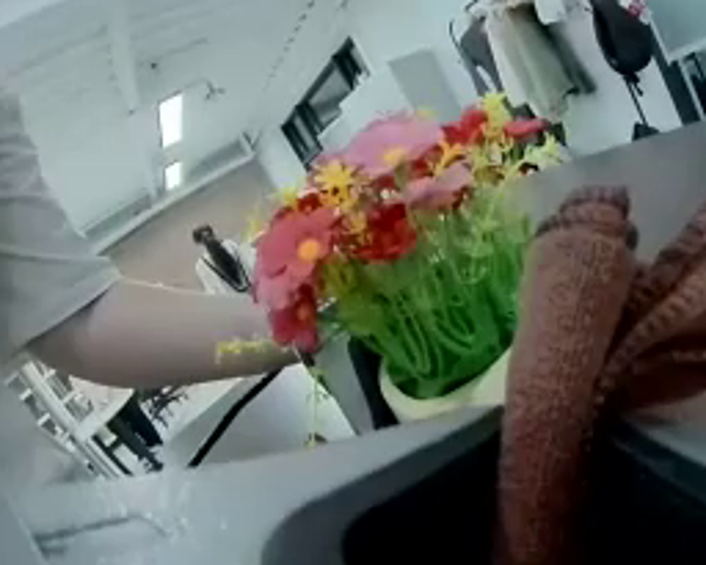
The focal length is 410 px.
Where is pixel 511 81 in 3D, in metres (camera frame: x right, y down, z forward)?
(0.758, -1.053, 1.913)

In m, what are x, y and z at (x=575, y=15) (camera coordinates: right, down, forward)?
(1.079, -1.457, 1.734)

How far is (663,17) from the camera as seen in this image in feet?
5.213

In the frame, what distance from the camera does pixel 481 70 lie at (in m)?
2.142

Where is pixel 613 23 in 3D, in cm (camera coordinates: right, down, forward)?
(107.0, -117.4, 137.6)

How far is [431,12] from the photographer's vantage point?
2.646m

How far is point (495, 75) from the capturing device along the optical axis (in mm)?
2071

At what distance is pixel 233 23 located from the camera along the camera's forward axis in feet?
11.018

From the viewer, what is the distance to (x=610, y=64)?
4.949 feet

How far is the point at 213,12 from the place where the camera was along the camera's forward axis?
3.046 meters

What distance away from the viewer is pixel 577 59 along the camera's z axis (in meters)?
1.885

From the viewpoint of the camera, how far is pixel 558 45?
182.9cm
